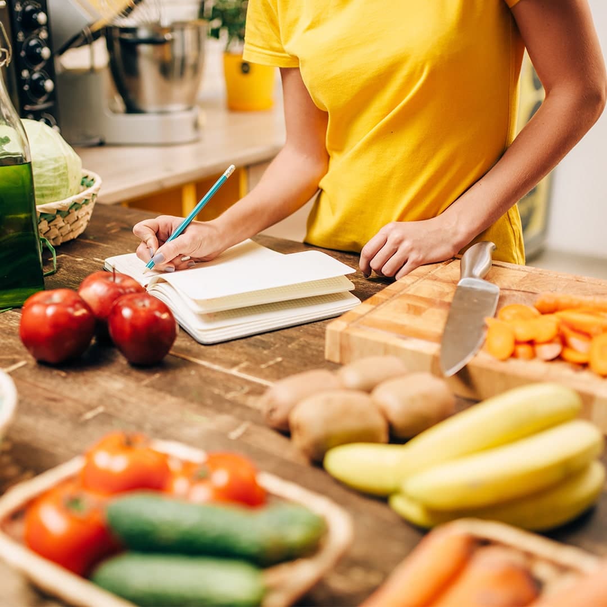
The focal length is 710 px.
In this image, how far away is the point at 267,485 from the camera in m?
0.59

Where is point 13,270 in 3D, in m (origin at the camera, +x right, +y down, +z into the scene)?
(-0.45, -0.05, 1.10)

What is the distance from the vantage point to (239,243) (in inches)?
53.3

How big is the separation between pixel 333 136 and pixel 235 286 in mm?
497

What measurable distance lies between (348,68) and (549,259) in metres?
2.60

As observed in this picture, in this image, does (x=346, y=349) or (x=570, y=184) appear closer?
(x=346, y=349)

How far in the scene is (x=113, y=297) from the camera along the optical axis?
0.97 metres

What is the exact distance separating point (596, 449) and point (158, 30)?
6.74 feet

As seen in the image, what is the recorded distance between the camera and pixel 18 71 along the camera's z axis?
1931 mm

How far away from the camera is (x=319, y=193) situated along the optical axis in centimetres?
153

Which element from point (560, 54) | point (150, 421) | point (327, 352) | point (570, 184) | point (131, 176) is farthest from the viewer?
point (570, 184)

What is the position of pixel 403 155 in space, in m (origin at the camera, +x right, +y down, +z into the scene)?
(0.18, -0.27, 1.32)

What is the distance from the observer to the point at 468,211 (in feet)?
3.99

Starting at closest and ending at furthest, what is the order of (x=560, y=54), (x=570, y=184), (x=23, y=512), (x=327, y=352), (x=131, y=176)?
(x=23, y=512) < (x=327, y=352) < (x=560, y=54) < (x=131, y=176) < (x=570, y=184)

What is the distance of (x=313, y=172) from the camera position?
4.83 ft

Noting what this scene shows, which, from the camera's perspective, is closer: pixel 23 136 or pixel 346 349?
pixel 346 349

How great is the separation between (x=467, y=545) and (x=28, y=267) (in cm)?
84

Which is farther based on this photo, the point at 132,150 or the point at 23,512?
the point at 132,150

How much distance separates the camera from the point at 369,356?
911 millimetres

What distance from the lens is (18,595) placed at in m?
0.54

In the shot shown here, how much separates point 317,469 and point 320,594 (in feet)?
0.56

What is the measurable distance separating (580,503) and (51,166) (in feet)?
3.60

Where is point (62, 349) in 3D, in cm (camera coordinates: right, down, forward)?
(-30, 6, 90)
